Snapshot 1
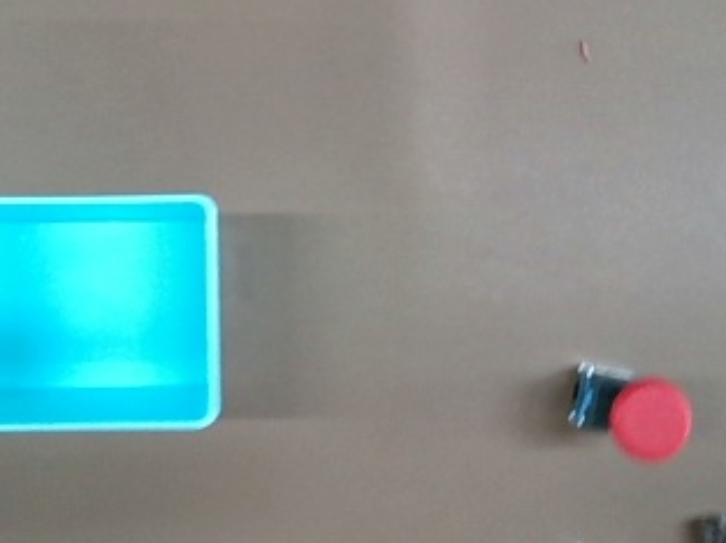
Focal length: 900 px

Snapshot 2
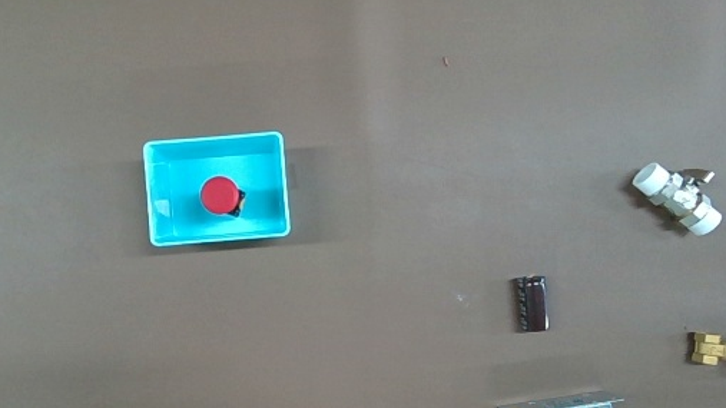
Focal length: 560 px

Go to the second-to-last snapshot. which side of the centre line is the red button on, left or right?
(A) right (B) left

A

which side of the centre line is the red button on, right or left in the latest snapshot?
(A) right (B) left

B

